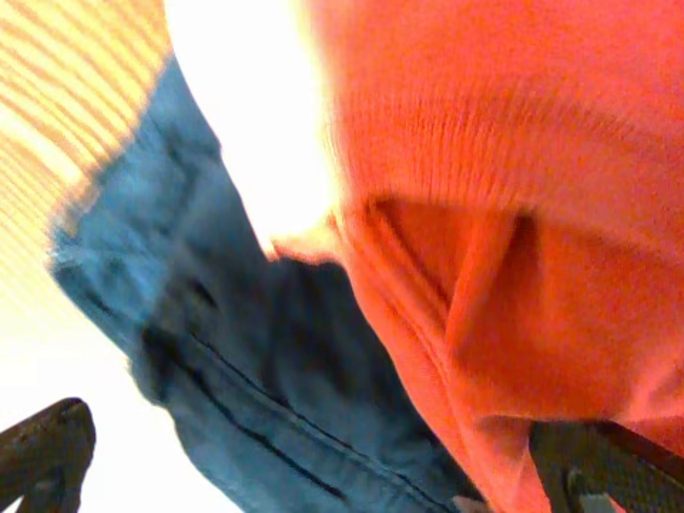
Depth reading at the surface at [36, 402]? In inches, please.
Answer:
Around 7.1 inches.
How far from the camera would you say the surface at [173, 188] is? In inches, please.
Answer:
4.8 inches from the camera.
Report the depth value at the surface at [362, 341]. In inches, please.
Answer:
I'd say 5.0 inches.
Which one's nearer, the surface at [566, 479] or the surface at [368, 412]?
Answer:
The surface at [566, 479] sits closer.
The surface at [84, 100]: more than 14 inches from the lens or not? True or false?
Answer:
false
